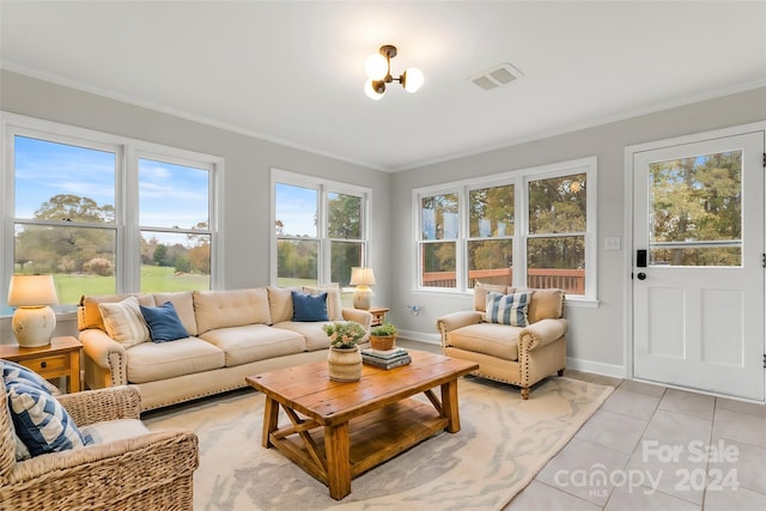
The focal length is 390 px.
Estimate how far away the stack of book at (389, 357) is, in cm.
267.8
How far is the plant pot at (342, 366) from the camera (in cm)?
235.4
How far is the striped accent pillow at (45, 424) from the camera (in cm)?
123.7
